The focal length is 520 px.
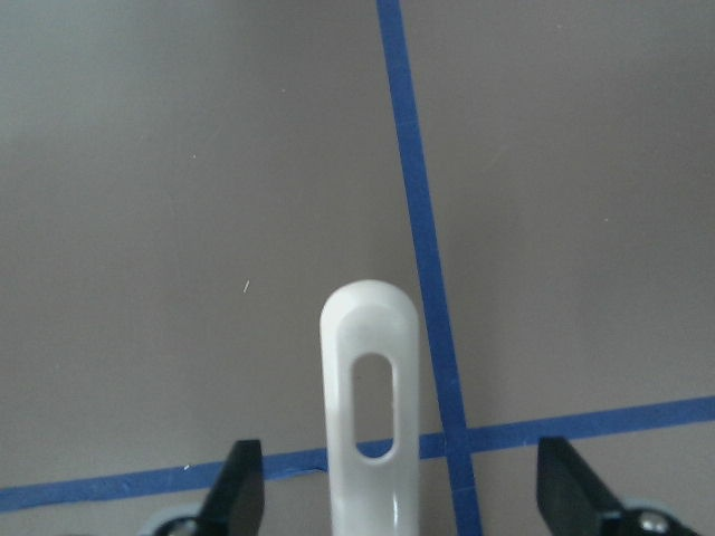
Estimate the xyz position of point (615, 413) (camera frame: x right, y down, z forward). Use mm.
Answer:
(103, 58, 209)

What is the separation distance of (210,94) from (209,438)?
0.144 meters

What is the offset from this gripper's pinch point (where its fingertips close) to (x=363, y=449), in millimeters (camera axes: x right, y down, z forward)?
(-10, 15, 48)

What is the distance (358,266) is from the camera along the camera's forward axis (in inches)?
8.46

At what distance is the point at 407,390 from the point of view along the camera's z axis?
211 millimetres

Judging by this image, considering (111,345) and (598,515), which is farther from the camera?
(111,345)

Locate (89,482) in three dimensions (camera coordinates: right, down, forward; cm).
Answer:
(-11.0, 8.7, 21.1)

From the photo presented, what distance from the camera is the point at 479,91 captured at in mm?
220

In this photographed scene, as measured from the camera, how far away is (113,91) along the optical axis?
0.731ft

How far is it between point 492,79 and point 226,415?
0.587ft

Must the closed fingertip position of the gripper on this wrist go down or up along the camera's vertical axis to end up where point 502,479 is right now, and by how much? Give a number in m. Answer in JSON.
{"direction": "down", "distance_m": 0.026}

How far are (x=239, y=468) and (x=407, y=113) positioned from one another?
0.508 ft

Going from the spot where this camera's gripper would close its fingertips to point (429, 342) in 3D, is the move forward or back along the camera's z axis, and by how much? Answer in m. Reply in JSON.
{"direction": "forward", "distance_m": 0.052}

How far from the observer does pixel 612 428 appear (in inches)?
8.20

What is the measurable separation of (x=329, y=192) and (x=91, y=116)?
4.25 inches

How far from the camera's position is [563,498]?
0.422 feet

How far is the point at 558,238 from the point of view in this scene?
8.43 inches

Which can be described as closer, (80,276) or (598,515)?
(598,515)

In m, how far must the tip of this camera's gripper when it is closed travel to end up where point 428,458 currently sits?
0.054

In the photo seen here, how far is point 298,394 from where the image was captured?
212 millimetres

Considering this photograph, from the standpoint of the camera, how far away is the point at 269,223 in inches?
8.55

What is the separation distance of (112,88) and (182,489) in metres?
0.171

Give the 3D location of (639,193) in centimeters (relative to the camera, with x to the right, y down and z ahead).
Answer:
(11.6, -3.2, 21.5)

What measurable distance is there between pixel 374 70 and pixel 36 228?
0.158m
